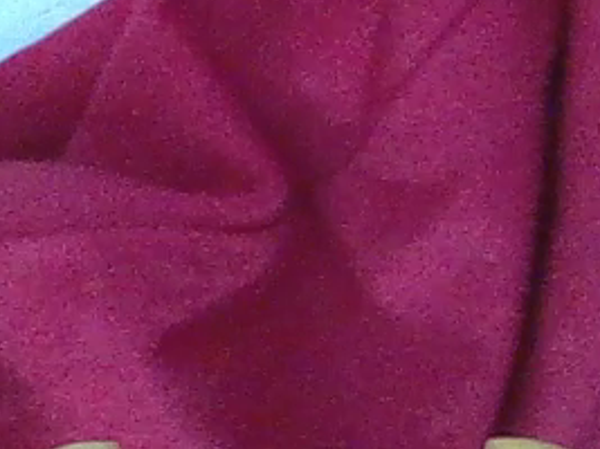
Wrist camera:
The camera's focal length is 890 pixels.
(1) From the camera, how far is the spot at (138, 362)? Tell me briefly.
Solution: Its depth is about 144 mm.
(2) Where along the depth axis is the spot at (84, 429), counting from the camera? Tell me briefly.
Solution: I'd estimate 146 mm.
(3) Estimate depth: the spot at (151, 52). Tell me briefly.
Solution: Depth: 158 mm.
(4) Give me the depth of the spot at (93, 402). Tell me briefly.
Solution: Close to 145 mm.
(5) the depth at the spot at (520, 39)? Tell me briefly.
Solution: It's roughly 139 mm from the lens.
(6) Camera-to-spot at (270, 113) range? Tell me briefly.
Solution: That's 160 mm.
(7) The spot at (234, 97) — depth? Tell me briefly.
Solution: Its depth is about 157 mm.
